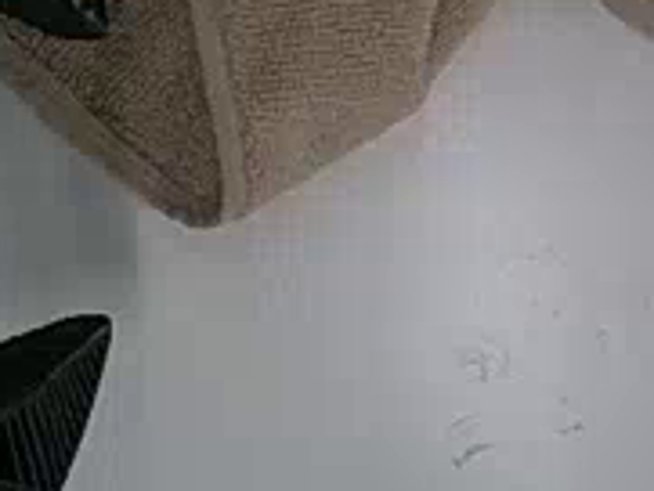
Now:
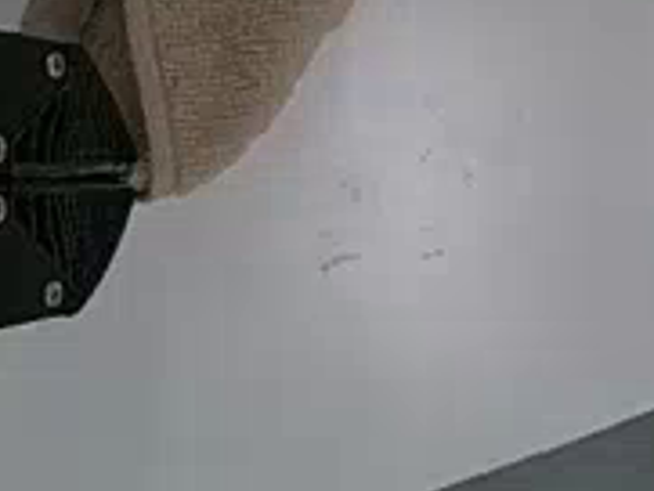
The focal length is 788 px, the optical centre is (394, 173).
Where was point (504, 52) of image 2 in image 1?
[625, 185]
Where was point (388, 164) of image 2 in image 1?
[513, 329]
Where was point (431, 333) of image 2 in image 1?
out of view
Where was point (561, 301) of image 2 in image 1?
out of view
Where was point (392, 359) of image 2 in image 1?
out of view
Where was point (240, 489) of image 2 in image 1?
out of view
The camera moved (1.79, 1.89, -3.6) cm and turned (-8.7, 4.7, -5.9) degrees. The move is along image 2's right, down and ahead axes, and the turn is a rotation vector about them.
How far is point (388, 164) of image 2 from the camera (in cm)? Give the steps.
Same point in image 1: (513, 329)
Lens distortion: small
Without the rotation = (513, 329) rotated by (8.7, -4.7, 5.9) degrees = (436, 215)
Parallax in y = 215 − 164 = 51 px
Pixels from centre = 215 − 173 = 42 px
Depth = (focal length × move down − pixels from centre × move ahead) / parallax = (788 × 1.89 − 42 × (-3.6)) / 51 = (1489.32 − (-151.2)) / 51 = 1640.52 / 51 = 32.2 cm
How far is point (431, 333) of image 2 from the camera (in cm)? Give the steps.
Same point in image 1: out of view, so can't triangulate
Depth by eye ≈ 36.6 cm
